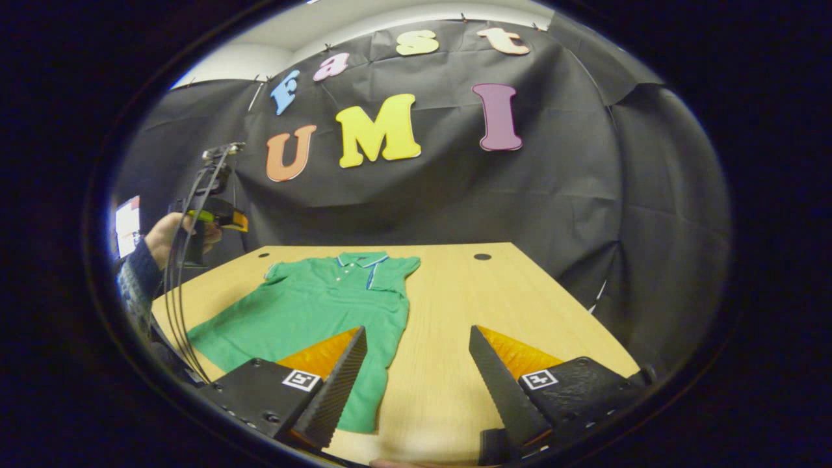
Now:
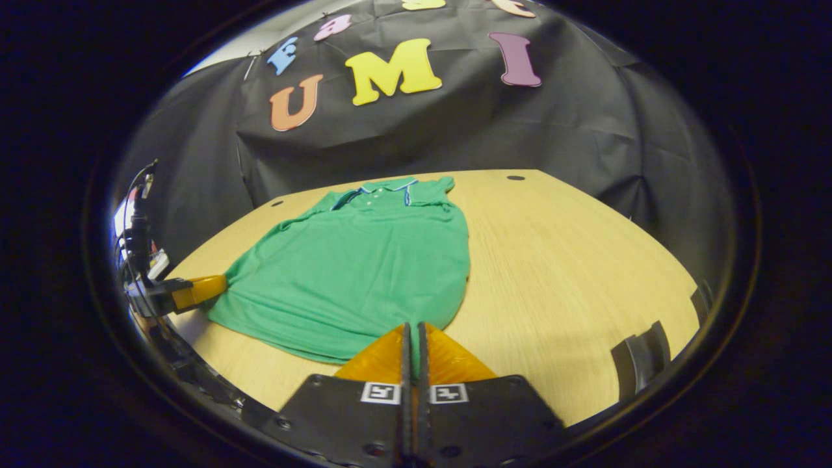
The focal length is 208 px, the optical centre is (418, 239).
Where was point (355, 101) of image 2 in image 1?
[341, 163]
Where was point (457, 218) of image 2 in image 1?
[401, 310]
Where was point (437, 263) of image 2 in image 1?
[371, 352]
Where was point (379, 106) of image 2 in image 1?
[363, 171]
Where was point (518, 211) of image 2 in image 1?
[463, 302]
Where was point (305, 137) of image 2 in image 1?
[295, 192]
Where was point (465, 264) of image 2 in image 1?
[389, 355]
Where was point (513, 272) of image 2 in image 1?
[427, 368]
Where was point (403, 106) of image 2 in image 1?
[384, 173]
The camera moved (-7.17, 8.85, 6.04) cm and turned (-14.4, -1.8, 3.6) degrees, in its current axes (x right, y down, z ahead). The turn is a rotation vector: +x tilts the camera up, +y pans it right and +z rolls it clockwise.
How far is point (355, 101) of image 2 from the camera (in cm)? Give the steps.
Same point in image 1: (341, 163)
Lens distortion: too large to triangulate
Depth ≈ 59.5 cm
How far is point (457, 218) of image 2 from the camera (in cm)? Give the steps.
Same point in image 1: (401, 310)
Lens distortion: too large to triangulate
Depth ≈ 33.1 cm
